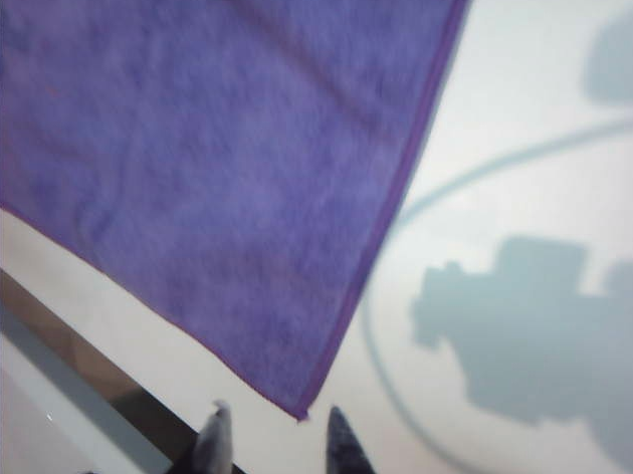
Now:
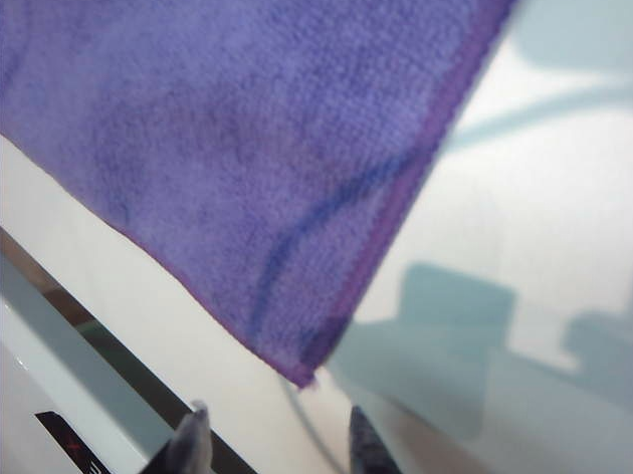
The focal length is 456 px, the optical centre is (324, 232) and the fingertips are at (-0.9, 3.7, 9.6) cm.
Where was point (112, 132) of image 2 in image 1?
[180, 264]
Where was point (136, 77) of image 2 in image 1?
[200, 233]
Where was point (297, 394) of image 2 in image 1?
[296, 425]
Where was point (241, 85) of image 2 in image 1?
[264, 244]
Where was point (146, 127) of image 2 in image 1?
[203, 262]
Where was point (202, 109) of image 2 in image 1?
[241, 253]
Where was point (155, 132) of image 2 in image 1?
[209, 264]
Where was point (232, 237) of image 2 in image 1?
[255, 325]
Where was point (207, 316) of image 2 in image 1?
[235, 378]
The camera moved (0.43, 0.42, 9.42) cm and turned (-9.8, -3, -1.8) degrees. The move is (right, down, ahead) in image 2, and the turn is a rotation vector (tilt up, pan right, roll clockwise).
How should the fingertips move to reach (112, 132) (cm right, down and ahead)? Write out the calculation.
Match in image 1: (180, 264)
Lens distortion: small
With the camera's turn undone = (180, 264) rotated by (9.8, 3, 1.8) degrees = (206, 182)
Shift in x = 206 - 112 = 94 px
Pixels from centre = 206 - 324 = -118 px
Depth = (focal length × move right - pixels from centre × move ahead) / shift = (456 × 0.43 - (-118) × 9.42) / 94 = (196.08 - (-1111.56)) / 94 = 1307.64 / 94 = 13.9 cm
Right of the camera = (x - centre x) × depth / focal length = (112 - 324) × 13.9 / 456 = -6.5 cm
Down from the camera = (y - centre y) × depth / focal length = (132 - 232) × 13.9 / 456 = -3.0 cm
From the fingertips = (right, down, depth) - fingertips = (-6.5, -3.0, 13.9) - (-0.9, 3.7, 9.6) = (-5.6, -6.7, 4.3) cm
Is that point where the fingertips would close? no
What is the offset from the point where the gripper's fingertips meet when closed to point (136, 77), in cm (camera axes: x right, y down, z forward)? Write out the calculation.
Match in image 1: (200, 233)
Lens distortion: small
With the camera's turn undone = (200, 233) rotated by (9.8, 3, 1.8) degrees = (225, 151)
Shift in x = 225 - 136 = 89 px
Pixels from centre = 225 - 324 = -99 px
Depth = (focal length × move right - pixels from centre × move ahead) / shift = (456 × 0.43 - (-99) × 9.42) / 89 = (196.08 - (-932.58)) / 89 = 1128.66 / 89 = 12.7 cm
Right of the camera = (x - centre x) × depth / focal length = (136 - 324) × 12.7 / 456 = -5.2 cm
Down from the camera = (y - centre y) × depth / focal length = (77 - 232) × 12.7 / 456 = -4.3 cm
From the fingertips = (right, down, depth) - fingertips = (-5.2, -4.3, 12.7) - (-0.9, 3.7, 9.6) = (-4.3, -8.0, 3.1) cm
Is that point where the fingertips would close? no
